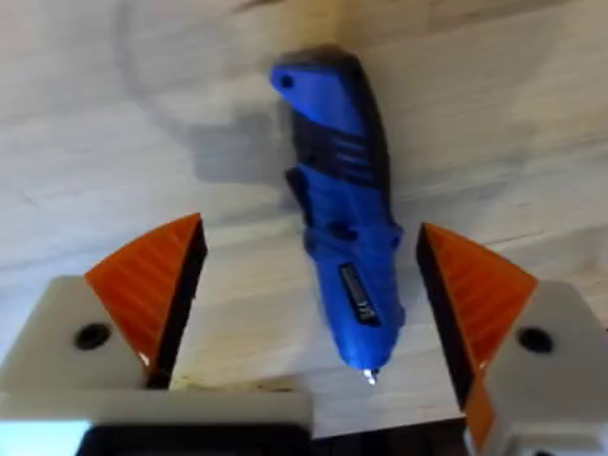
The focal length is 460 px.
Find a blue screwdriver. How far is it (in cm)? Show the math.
Position in the image: (342, 217)
Endpoints: (304, 222), (390, 207)
Size in the image = √((390 - 304)² + (222 - 207)²) = 87 px
True size ≈ 4.7 cm
Distance from the camera = focal length × true size / size in the image = 460 × 4.7 / 87 = 24.9 cm
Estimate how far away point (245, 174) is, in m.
0.27
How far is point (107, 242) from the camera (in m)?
0.29
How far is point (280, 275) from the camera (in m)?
0.31
